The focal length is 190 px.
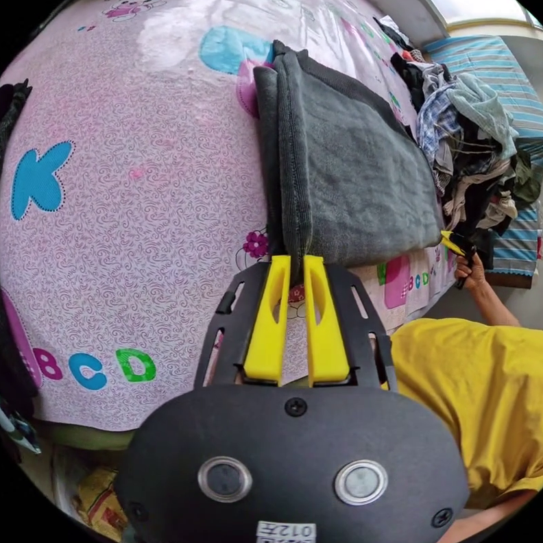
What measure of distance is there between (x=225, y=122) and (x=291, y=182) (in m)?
0.14

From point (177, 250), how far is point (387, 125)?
53.0 cm

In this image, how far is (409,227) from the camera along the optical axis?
363 millimetres

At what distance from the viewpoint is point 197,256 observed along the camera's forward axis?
0.716 ft

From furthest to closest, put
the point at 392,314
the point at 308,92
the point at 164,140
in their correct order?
the point at 392,314
the point at 308,92
the point at 164,140

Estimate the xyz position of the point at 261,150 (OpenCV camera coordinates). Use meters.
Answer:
(-0.017, -0.170, 0.239)

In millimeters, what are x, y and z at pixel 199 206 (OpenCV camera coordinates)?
(-87, -76, 213)

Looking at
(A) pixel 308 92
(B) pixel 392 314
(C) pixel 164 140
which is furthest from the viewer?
(B) pixel 392 314

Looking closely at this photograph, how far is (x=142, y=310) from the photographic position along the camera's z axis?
194mm

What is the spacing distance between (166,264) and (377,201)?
1.161 feet

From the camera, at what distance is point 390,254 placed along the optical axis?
0.33m

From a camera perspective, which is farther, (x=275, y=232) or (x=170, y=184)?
(x=275, y=232)

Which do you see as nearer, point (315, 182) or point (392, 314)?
point (315, 182)

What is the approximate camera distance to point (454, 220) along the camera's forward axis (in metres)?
0.69

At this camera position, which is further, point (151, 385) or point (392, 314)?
point (392, 314)

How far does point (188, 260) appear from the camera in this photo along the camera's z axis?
0.21 m

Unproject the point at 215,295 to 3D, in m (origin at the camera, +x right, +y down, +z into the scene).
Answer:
(-0.070, 0.030, 0.236)

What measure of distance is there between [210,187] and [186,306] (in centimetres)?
14.4

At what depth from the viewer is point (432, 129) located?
48.3 cm

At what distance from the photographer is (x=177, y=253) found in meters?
0.21

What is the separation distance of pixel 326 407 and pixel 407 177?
532 millimetres

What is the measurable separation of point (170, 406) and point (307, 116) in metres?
0.34

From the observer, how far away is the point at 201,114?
0.19 meters
